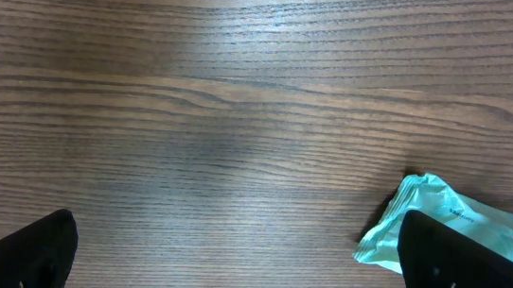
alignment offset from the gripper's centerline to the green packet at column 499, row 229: 19.1 centimeters right / 9.5 centimeters down
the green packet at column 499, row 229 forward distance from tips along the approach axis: 9.0 centimeters
